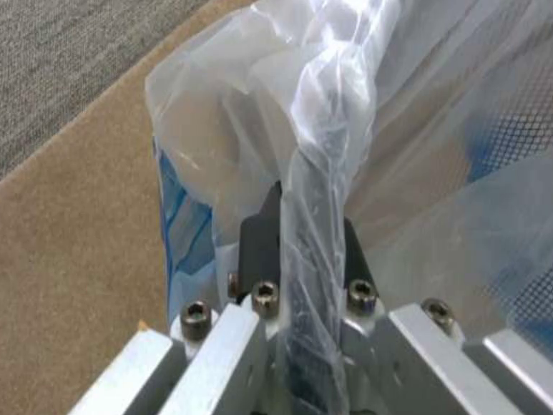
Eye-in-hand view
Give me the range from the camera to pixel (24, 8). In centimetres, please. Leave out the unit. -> 46
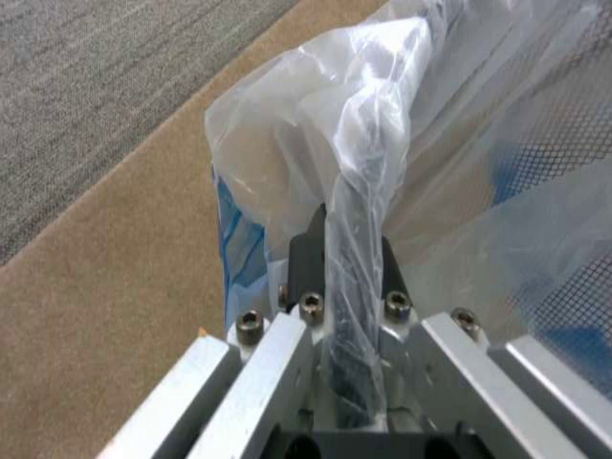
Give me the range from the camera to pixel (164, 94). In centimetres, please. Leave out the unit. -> 50
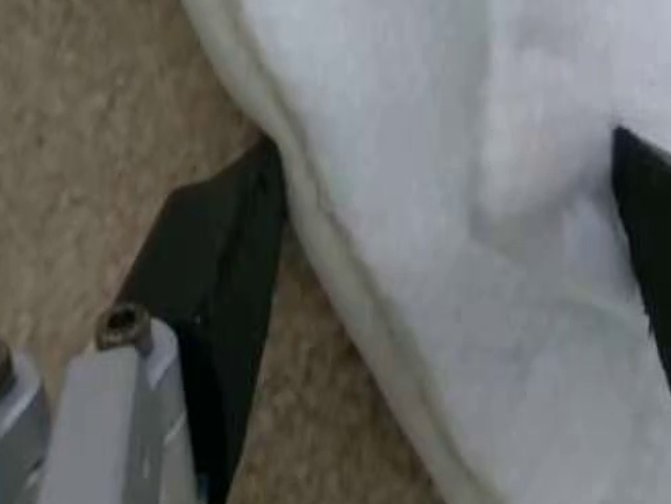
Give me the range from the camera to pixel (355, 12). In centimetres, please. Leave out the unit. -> 12
